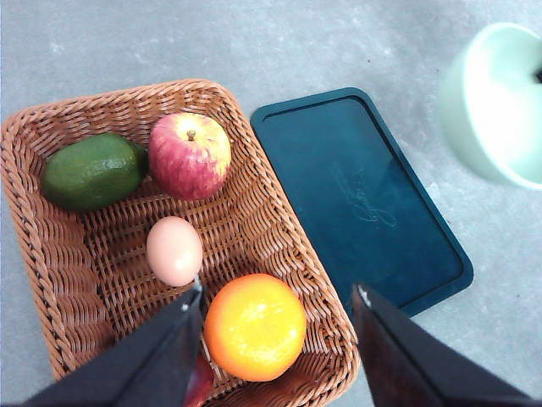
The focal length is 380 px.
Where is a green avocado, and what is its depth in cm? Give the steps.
Location: (95, 171)
Edge pixels: (81, 141), (108, 205)
Span in the image = √((108 − 81)² + (205 − 141)²) = 69 px
Real span ≈ 5.5 cm
Distance = focal length × real span / span in the image = 380 × 5.5 / 69 = 30.3 cm
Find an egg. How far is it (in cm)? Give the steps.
Location: (174, 242)
Edge pixels: (174, 216), (174, 286)
Span in the image = 286 − 216 = 70 px
Real span ≈ 5.7 cm
Distance = focal length × real span / span in the image = 380 × 5.7 / 70 = 30.9 cm
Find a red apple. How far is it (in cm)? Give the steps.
Location: (189, 144)
Edge pixels: (189, 113), (189, 198)
Span in the image = 198 − 113 = 85 px
Real span ≈ 7.4 cm
Distance = focal length × real span / span in the image = 380 × 7.4 / 85 = 33.1 cm
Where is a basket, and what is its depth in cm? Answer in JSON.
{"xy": [96, 290], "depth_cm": 31.5}
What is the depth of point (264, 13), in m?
0.522
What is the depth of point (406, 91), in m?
0.523
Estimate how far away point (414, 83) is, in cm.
53.4
